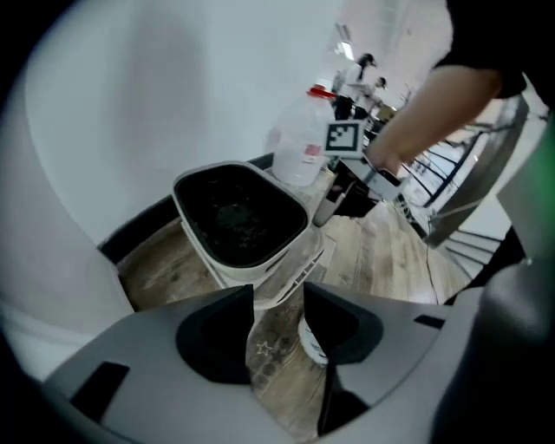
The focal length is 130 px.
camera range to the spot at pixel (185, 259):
328 millimeters.
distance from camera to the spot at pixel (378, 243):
554 millimeters.
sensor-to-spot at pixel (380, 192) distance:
168 millimeters.
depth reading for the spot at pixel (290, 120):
501 millimeters.
